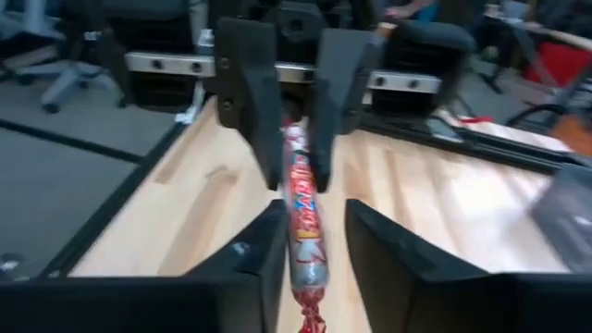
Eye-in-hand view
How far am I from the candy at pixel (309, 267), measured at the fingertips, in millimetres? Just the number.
26
